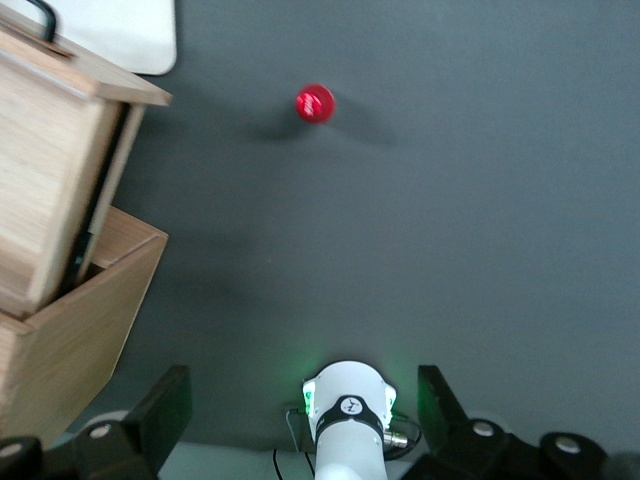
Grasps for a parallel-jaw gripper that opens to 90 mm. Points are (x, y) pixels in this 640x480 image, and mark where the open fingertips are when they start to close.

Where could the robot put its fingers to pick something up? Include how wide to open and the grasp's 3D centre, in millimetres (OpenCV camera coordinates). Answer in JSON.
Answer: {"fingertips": [[290, 106], [334, 106]], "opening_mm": 54, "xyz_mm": [-15, -163, 470]}

